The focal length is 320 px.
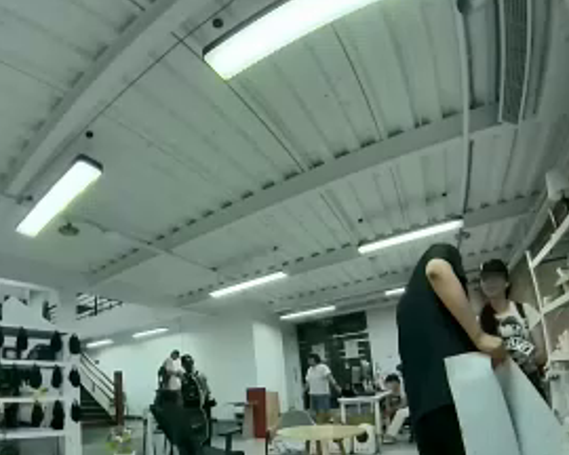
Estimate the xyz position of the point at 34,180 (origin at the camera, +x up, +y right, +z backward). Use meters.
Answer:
(0.565, -2.055, -2.265)

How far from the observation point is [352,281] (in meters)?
5.794

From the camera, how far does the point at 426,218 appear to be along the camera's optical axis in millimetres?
4413

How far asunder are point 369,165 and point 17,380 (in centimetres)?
400.2

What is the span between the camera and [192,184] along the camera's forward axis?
2.984 metres

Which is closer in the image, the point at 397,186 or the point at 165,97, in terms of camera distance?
the point at 165,97

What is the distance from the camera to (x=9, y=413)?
198.2 cm

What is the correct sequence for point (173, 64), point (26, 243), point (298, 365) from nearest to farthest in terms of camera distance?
point (173, 64), point (26, 243), point (298, 365)

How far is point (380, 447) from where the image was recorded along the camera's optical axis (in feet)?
13.414

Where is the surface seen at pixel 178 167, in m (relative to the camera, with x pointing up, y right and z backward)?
(0.551, -0.877, -2.743)

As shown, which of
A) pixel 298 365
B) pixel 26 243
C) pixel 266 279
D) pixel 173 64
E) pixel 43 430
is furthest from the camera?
pixel 298 365

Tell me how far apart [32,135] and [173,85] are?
1.077 metres

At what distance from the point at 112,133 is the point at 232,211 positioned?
149.1cm

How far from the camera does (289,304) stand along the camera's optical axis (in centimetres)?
579.3

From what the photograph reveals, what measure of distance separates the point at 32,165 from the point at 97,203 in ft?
3.222

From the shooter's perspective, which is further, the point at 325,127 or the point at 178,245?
the point at 178,245

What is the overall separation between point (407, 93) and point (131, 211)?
8.657 feet

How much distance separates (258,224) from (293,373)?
2879 millimetres

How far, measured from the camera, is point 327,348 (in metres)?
5.245

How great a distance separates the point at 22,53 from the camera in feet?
4.655

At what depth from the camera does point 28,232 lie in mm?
2237

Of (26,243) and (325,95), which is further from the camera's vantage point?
(26,243)

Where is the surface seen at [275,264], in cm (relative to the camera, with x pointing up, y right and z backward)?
(-56.1, -13.4, -510.9)
